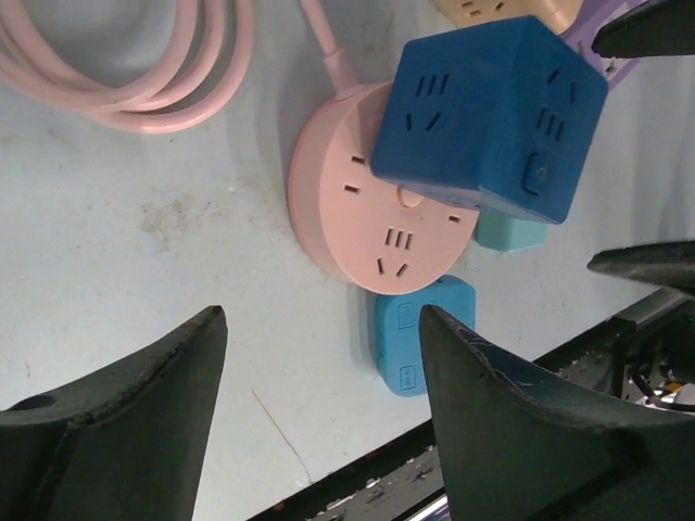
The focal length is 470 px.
If someone pokes the left side of the pink round socket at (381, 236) from the camera's perspective, does it slide farther or closer with respect to the dark blue cube socket adapter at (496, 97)?
closer

For someone facing the camera, would it be right to tell them the dark blue cube socket adapter is on their right compared to the pink round socket?
no

If you cropped rows off the bottom of the photo one at a time, which of the dark blue cube socket adapter or the pink round socket would disappear first?
the pink round socket

If the photo is rotated 90 degrees clockwise, which ends up farther left: the dark blue cube socket adapter or the pink round socket?
the pink round socket

